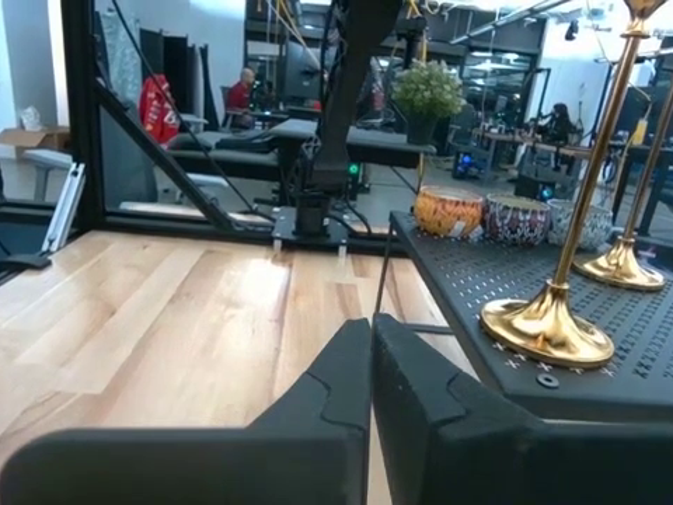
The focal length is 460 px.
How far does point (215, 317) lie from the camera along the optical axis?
0.505m

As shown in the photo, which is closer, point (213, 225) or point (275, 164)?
point (213, 225)

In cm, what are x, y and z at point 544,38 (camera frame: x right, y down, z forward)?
(182.0, -186.9, 396.5)

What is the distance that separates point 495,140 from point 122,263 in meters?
3.783

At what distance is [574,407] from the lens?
19.4 centimetres

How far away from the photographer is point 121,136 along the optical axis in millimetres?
754

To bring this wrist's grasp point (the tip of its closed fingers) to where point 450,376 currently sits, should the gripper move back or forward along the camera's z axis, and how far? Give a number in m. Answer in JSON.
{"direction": "back", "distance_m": 0.037}

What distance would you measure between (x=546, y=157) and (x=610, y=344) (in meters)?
3.998

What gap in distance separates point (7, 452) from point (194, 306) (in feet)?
0.796

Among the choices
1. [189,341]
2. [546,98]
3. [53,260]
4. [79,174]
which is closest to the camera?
[189,341]

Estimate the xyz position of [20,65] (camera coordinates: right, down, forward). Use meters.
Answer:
(-2.081, -1.232, 2.957)

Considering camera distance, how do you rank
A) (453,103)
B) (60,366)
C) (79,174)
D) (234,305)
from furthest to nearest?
(453,103), (79,174), (234,305), (60,366)

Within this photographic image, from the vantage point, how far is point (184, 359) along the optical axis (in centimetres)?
42.3

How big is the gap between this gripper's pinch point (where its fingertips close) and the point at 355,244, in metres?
0.663

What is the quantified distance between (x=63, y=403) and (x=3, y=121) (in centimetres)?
345.1

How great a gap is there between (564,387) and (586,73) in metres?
4.573

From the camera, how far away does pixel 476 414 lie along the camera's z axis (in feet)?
0.200

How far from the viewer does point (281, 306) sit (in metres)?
0.549

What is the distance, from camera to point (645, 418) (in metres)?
0.196

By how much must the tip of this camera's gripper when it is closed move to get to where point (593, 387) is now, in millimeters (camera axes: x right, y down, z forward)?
(105, 41, 92)

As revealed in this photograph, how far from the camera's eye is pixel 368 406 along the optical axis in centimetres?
6.3

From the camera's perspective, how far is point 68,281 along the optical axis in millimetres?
558

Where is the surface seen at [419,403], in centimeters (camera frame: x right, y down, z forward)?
(1.3, 2.3, 7.0)

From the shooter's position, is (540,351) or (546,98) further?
(546,98)

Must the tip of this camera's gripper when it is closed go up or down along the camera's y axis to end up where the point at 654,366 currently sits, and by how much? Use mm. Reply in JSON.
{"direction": "down", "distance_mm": 38}

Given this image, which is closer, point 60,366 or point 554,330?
point 554,330

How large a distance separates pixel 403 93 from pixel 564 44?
139.48 inches
